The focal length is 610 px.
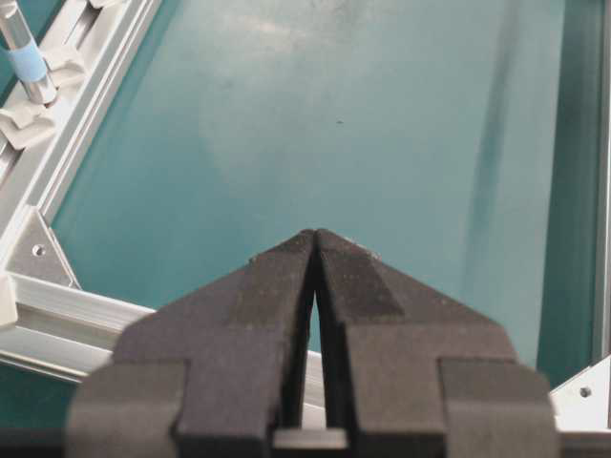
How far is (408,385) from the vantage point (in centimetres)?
6.7

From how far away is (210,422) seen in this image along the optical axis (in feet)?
0.206

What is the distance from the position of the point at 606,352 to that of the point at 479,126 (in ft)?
0.402

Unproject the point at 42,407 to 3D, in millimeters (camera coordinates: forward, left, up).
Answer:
(231, 96, -70)

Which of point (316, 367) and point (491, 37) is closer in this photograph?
point (316, 367)

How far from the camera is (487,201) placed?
28.3 cm

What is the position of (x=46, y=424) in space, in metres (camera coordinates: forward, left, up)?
(0.228, 0.094, -0.075)

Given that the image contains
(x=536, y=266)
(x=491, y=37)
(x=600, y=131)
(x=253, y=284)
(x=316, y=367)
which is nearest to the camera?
(x=253, y=284)

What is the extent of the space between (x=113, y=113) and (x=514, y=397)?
26.7 cm

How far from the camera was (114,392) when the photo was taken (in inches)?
2.58

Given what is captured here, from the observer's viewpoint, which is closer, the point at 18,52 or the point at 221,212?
the point at 18,52

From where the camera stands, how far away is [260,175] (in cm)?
28.4

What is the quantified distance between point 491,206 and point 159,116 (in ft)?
0.537

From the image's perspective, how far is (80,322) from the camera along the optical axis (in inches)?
8.69

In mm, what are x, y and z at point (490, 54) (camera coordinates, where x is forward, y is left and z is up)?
(325, -105, 91)

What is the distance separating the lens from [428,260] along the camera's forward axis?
26.8 centimetres

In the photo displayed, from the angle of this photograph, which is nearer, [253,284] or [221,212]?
[253,284]

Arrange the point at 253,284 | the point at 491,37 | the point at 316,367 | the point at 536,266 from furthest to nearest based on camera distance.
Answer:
the point at 491,37
the point at 536,266
the point at 316,367
the point at 253,284

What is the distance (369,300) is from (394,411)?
2.6cm

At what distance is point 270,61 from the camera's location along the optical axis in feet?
1.036

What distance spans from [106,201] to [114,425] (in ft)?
0.731

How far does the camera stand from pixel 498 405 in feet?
0.209

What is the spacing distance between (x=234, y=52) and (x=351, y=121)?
2.88 inches
